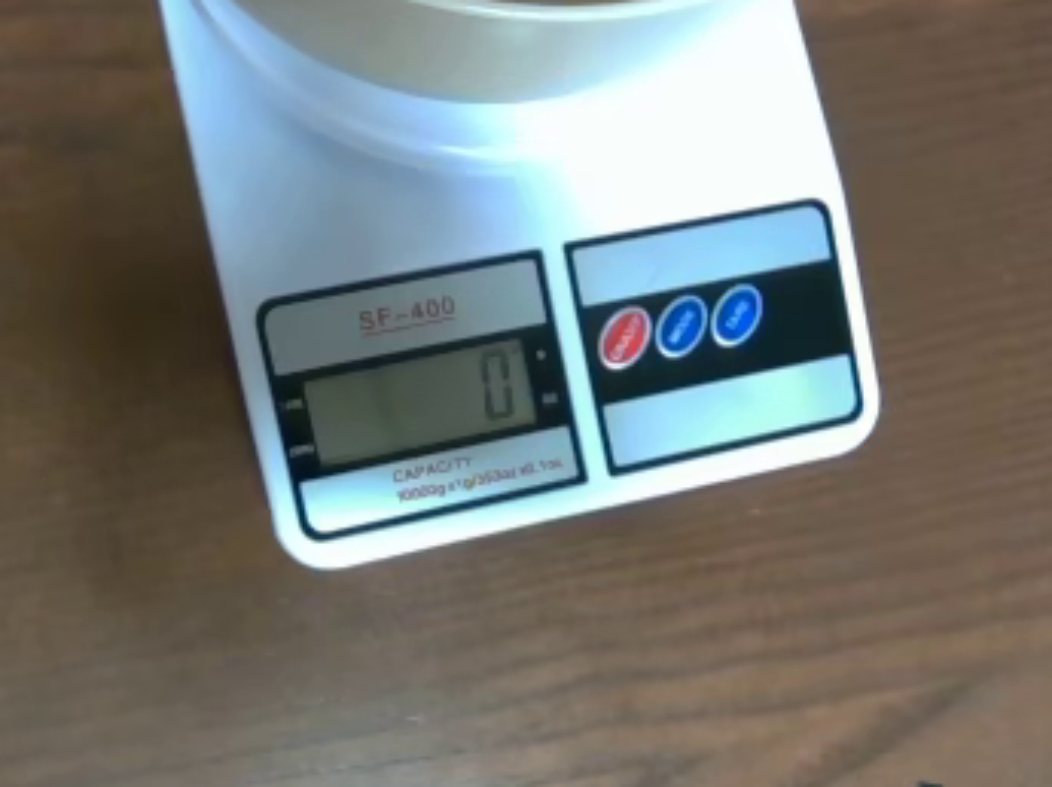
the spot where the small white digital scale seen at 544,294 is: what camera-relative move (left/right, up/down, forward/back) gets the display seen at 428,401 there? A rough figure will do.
Right: 27 millimeters, up: 25 millimeters and forward: 3 millimeters
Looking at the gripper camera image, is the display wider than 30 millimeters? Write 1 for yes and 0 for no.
0
